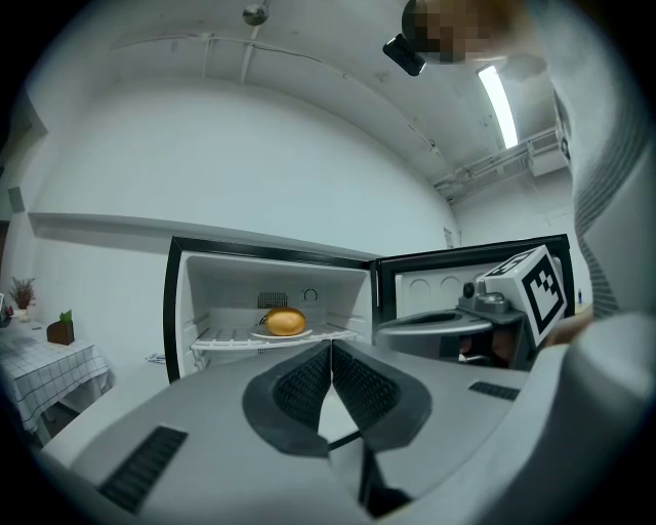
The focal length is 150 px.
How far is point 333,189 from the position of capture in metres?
1.150

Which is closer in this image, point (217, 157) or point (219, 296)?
point (219, 296)

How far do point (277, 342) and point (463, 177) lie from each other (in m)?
3.218

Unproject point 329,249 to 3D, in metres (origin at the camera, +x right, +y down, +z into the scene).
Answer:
(0.002, -0.090, 1.081)

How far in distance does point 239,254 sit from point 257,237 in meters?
0.696

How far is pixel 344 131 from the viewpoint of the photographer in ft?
4.500

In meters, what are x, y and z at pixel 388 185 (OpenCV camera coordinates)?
(0.657, -0.854, 1.538)

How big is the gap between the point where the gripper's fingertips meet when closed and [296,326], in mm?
238

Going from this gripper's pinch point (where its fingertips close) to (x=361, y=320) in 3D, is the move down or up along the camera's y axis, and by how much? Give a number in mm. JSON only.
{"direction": "down", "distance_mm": 91}

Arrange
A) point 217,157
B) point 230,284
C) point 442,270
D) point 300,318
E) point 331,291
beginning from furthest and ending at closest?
point 217,157
point 331,291
point 230,284
point 300,318
point 442,270

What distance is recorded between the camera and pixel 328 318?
49.3cm

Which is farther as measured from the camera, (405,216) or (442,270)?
(405,216)

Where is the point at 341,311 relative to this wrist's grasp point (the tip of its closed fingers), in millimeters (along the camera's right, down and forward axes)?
(28, 88, 324)

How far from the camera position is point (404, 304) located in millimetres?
294

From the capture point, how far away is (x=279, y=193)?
93.2 centimetres

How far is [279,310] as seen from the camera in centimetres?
32.3

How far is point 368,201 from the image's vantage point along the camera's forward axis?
1.316 metres

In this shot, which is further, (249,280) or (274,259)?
(249,280)

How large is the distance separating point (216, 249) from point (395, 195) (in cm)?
177.2

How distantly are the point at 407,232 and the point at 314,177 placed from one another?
3.627 ft

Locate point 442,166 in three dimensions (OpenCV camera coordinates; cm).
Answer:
(174.8, -148.7, 185.1)

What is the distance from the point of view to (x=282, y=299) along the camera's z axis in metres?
0.457

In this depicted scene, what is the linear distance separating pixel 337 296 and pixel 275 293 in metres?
0.189

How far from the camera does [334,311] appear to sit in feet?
1.527

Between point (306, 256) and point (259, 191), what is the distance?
2.690ft

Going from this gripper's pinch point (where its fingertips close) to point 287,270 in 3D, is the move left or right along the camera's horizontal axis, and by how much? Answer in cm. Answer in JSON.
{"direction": "left", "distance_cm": 9.5}

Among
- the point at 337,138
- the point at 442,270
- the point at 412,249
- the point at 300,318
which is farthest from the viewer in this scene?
the point at 412,249
